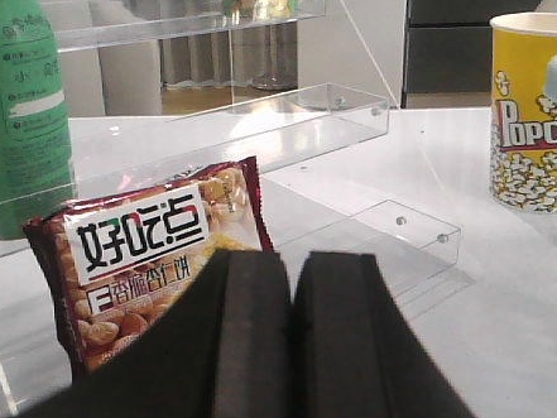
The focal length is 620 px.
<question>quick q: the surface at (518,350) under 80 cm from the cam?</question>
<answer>yes</answer>
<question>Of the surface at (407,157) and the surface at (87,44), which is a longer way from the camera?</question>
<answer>the surface at (407,157)</answer>
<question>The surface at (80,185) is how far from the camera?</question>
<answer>36.2 cm</answer>
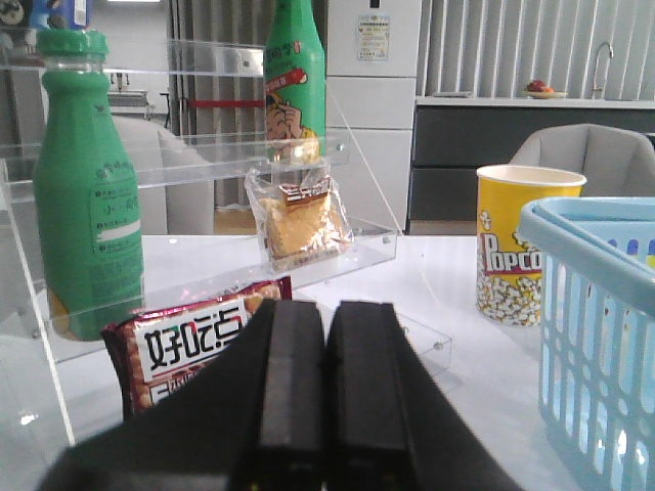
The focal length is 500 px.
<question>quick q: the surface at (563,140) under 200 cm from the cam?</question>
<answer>yes</answer>
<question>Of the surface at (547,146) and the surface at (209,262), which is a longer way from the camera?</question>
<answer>the surface at (547,146)</answer>
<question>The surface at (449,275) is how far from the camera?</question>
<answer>76.1 cm</answer>
